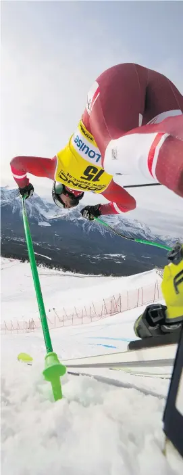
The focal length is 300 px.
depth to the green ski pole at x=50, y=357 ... 130.6 centimeters
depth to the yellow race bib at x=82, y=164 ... 178.6 centimeters
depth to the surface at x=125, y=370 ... 138.5 centimeters
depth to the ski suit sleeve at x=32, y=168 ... 214.0 centimeters
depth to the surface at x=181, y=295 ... 81.9 centimeters
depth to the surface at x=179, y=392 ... 82.2 centimeters
